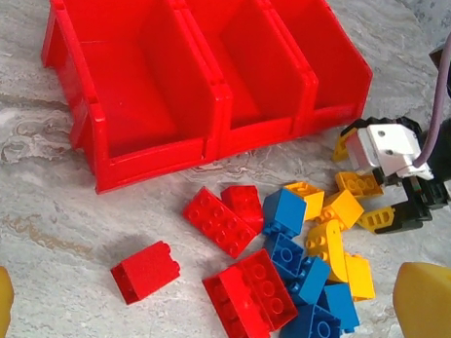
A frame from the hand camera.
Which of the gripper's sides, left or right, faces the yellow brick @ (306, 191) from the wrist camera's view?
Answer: right
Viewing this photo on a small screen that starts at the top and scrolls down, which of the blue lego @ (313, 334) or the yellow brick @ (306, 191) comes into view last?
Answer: the blue lego
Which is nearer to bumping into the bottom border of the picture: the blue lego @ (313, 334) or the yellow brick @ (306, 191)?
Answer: the blue lego
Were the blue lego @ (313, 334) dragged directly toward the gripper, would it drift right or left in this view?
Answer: left
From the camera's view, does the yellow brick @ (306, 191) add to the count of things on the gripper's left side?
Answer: no
